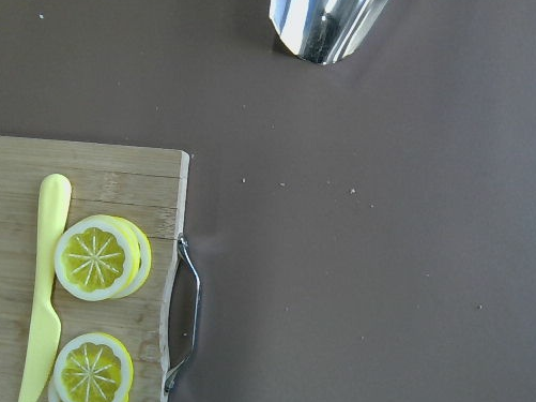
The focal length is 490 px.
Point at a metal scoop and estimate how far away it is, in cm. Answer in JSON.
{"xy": [332, 4], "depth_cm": 34.4}
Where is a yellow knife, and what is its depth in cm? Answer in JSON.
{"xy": [44, 291], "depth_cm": 35.7}
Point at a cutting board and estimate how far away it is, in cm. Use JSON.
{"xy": [5, 193], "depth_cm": 36.8}
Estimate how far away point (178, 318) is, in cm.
37.0
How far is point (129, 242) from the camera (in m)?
0.345
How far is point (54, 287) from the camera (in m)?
0.360
